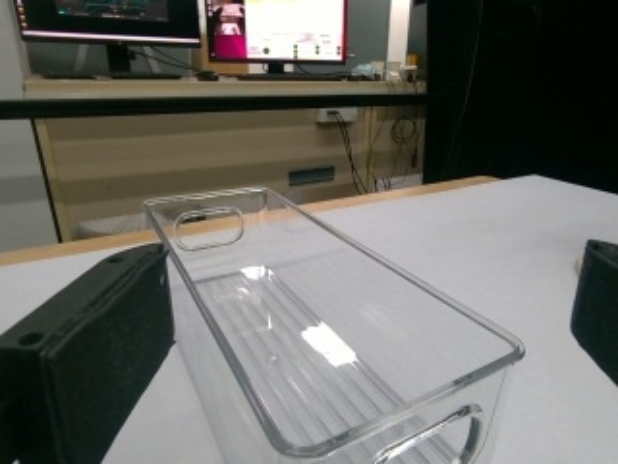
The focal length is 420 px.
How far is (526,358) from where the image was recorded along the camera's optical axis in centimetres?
25.9

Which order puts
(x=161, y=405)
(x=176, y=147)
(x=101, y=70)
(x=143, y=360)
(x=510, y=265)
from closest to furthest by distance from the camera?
(x=143, y=360), (x=161, y=405), (x=510, y=265), (x=176, y=147), (x=101, y=70)

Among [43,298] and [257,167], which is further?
[257,167]

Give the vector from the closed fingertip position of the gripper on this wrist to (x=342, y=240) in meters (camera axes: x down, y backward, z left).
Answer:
(-0.002, -0.136, -0.006)

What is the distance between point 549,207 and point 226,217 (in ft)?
1.439

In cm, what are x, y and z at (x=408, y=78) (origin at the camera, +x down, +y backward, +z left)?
(-68.6, -184.8, -44.5)

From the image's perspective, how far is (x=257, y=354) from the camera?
26.0cm

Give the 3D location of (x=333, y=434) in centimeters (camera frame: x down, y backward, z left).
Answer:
(9.8, -20.3, -1.2)

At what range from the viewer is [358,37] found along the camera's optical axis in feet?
8.854

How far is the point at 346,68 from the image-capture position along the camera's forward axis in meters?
2.211

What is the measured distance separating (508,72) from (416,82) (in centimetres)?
44.3

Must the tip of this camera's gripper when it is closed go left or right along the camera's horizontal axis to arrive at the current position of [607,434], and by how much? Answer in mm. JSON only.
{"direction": "right", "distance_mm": 136}

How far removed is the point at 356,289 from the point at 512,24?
5.258ft

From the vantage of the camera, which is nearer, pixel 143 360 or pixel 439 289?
pixel 143 360

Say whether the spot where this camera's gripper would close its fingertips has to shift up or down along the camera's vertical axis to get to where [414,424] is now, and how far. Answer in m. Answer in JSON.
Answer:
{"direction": "down", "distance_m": 0.051}

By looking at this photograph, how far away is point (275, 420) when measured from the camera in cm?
21.2

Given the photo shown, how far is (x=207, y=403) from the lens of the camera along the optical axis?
8.22 inches

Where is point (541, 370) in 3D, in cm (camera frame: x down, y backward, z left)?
(8.4, -24.8, -14.2)

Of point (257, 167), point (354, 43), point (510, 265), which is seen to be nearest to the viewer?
point (510, 265)

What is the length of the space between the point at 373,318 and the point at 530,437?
0.096m

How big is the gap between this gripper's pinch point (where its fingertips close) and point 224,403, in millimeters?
107

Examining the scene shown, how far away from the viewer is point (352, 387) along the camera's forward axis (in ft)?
0.765

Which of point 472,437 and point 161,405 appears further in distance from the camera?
point 161,405

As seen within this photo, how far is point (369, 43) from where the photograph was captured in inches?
107.88

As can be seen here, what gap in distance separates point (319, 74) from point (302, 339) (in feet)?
6.073

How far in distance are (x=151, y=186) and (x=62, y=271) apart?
1151 millimetres

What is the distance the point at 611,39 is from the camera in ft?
3.837
